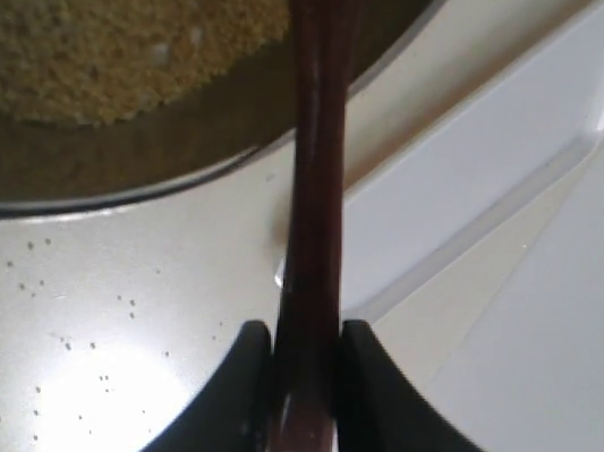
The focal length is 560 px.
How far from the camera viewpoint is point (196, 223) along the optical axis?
9.05 inches

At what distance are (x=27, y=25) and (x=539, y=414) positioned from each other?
72.3 centimetres

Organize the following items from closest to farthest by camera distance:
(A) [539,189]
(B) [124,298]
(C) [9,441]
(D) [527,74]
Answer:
1. (B) [124,298]
2. (C) [9,441]
3. (D) [527,74]
4. (A) [539,189]

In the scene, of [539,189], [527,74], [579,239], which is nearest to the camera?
[527,74]

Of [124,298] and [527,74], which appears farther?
[527,74]

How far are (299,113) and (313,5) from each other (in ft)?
0.060

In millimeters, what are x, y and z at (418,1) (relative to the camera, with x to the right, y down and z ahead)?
(23, -44, 110)

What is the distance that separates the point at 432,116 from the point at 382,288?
176mm

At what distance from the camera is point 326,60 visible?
9.5cm

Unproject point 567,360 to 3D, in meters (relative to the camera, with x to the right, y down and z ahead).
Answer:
(0.288, 0.146, 0.613)

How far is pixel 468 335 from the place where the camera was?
0.744 meters

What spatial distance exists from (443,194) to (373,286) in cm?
8.9

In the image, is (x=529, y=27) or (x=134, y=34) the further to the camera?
(x=529, y=27)

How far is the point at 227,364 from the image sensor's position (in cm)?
9.6

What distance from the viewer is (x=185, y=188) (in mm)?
106

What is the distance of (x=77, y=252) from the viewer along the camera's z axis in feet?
0.662

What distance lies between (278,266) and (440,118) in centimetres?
11.1

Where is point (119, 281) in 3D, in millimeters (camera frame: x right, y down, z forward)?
(-74, 22, 228)

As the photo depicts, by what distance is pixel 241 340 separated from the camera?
0.346ft

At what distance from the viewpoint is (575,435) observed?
25.21 inches

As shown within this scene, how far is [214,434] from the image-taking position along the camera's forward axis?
76mm

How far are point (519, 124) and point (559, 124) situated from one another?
5.7 centimetres

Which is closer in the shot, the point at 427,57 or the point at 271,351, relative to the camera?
the point at 271,351
